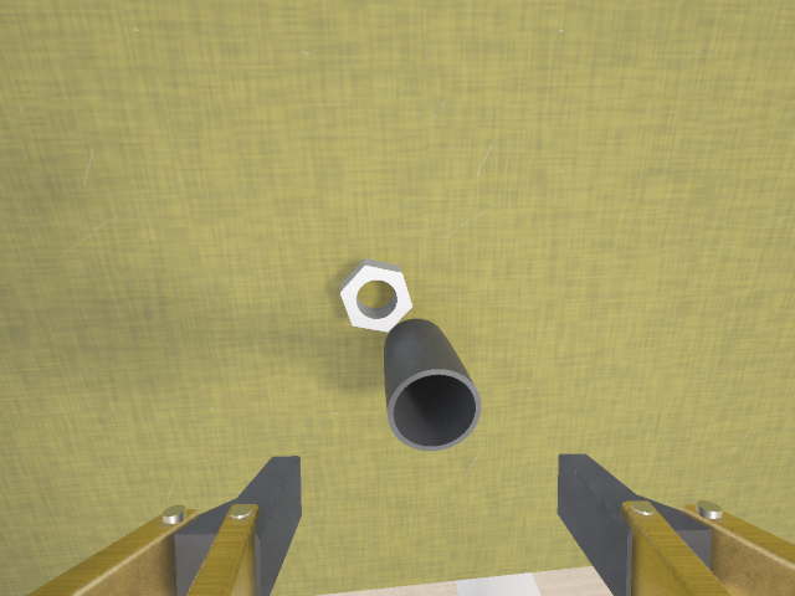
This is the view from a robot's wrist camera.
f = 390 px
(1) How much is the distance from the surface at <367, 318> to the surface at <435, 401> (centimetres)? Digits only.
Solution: 6.6
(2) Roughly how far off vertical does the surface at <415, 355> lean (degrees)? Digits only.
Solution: 1
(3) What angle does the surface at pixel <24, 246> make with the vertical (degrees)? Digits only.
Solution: 90
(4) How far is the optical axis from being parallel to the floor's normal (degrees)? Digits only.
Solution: 19
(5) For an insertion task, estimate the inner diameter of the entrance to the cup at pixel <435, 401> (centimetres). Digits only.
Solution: 4.2
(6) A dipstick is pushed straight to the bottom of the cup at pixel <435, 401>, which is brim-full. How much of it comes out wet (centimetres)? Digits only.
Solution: 6.9
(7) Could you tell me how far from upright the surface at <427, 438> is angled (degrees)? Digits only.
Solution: 0
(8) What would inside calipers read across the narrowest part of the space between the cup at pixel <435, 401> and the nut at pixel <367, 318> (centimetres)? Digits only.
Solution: 0.6
